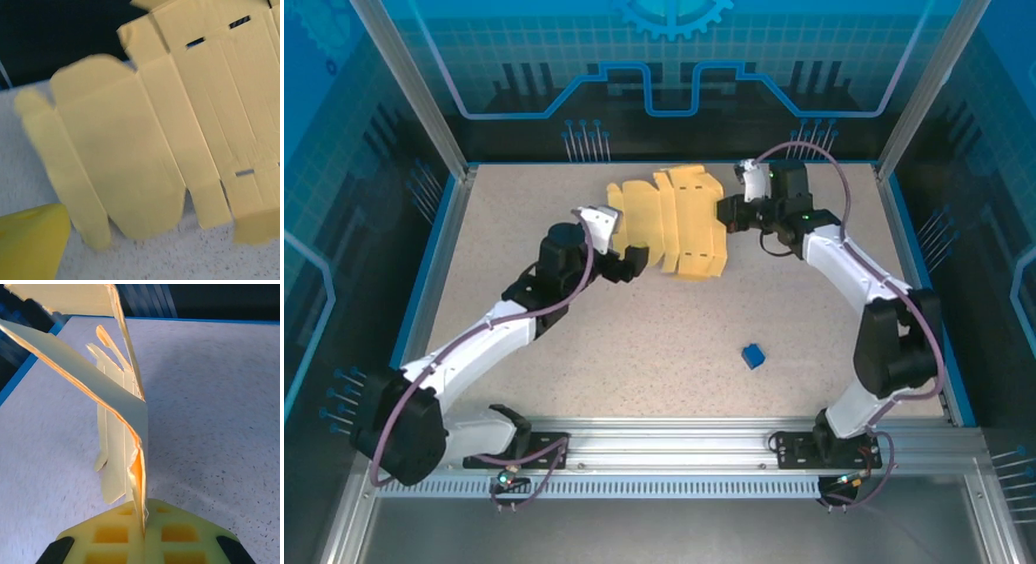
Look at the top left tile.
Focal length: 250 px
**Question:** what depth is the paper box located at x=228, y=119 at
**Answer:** 23.8 centimetres

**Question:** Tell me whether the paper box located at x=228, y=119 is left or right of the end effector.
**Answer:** right

